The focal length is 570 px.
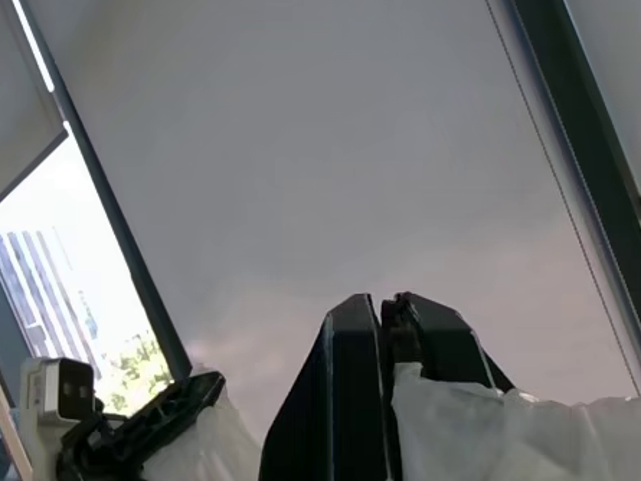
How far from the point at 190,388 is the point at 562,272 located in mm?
602

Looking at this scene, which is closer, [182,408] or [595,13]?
[182,408]

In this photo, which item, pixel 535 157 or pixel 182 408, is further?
pixel 535 157

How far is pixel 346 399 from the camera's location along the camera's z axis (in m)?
0.07

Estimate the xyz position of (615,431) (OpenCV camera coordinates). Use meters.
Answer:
(0.033, 0.022, 0.063)

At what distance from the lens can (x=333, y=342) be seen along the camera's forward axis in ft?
0.26

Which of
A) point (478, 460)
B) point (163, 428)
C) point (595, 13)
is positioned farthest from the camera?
point (595, 13)

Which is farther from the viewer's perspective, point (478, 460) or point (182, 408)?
point (182, 408)

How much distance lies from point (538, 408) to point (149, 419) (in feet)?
0.87

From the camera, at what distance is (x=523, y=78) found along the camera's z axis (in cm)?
73.4

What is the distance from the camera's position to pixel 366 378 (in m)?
0.07

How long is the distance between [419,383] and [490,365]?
0.037 feet

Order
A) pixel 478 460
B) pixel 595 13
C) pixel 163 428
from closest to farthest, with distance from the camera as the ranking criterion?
pixel 478 460, pixel 163 428, pixel 595 13

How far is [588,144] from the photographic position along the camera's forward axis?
709mm

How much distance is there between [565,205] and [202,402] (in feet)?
1.98

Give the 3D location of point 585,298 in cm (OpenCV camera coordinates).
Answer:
(34.9, 7.7, 74.2)

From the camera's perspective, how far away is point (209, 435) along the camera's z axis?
0.904 feet

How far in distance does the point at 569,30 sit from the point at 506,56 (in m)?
0.08

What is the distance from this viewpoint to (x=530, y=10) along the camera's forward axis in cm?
71.3

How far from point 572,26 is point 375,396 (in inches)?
29.81

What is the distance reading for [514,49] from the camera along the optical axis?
0.73 metres

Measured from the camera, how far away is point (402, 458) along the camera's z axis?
2.51 inches

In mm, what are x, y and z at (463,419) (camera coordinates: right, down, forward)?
(16, 21, 65)
